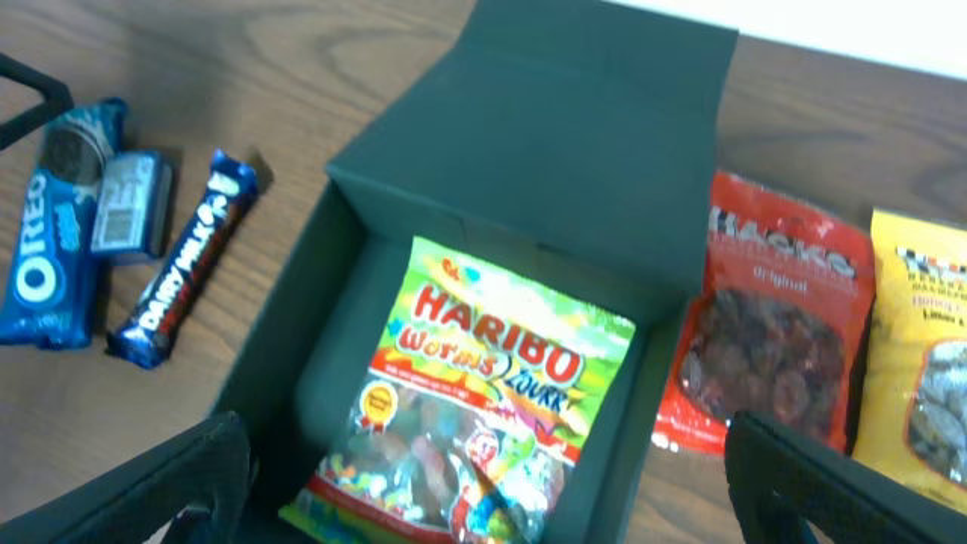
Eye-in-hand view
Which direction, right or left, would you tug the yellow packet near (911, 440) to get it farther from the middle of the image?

Right.

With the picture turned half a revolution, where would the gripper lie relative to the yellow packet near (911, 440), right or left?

Right.

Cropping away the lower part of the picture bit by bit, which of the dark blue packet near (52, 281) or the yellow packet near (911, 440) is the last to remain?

The dark blue packet.

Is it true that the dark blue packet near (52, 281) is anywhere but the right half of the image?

Yes.

